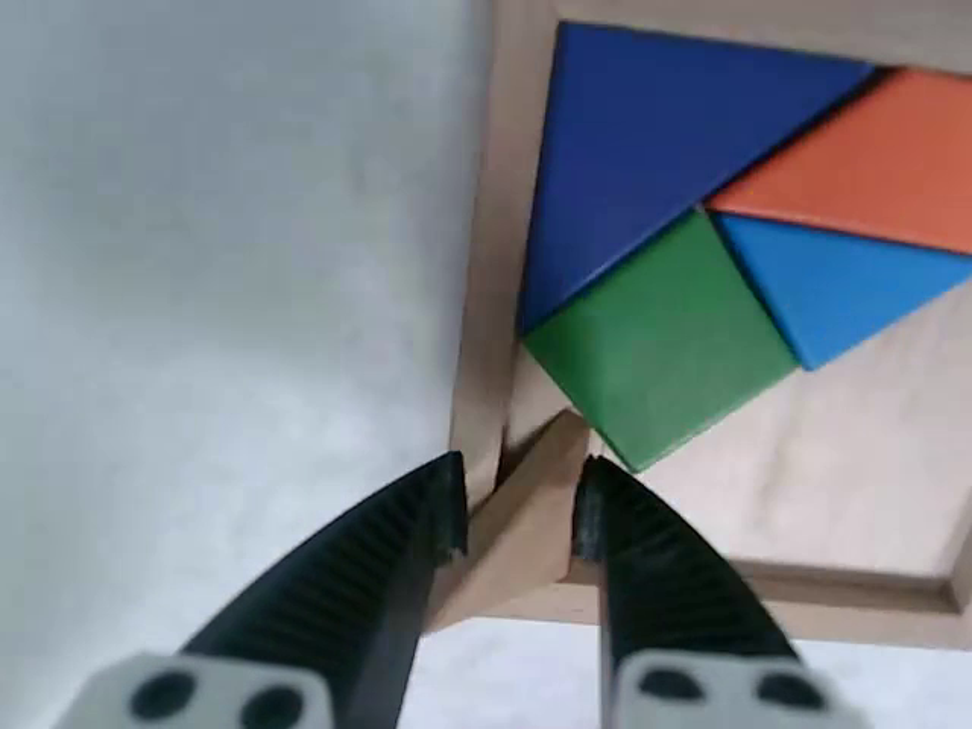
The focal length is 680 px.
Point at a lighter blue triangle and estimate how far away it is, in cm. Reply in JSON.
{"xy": [834, 281], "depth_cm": 11.1}
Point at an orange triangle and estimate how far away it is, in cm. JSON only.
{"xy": [866, 152], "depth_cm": 10.6}
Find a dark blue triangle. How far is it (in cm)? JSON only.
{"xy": [655, 137], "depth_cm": 10.5}
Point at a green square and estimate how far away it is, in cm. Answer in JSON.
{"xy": [661, 342], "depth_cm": 11.4}
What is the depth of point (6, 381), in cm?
12.7
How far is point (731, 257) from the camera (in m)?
0.110
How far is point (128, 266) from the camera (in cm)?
12.1
